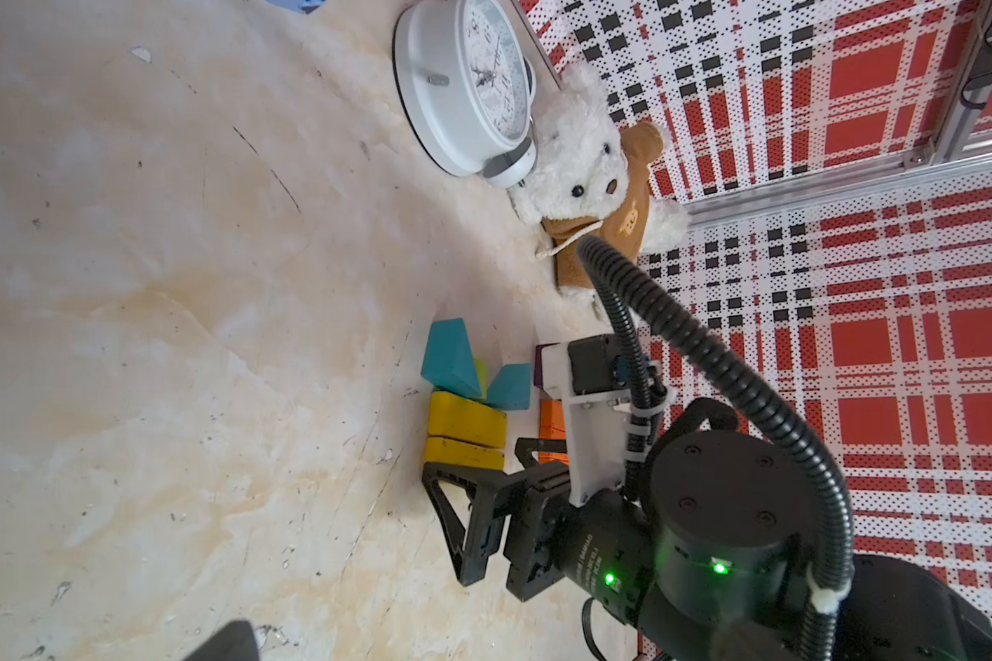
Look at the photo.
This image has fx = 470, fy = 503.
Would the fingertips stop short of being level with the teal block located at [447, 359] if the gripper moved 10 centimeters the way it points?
yes
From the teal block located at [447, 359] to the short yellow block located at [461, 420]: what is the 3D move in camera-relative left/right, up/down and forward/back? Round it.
1 centimeter right, 4 centimeters down and 2 centimeters forward
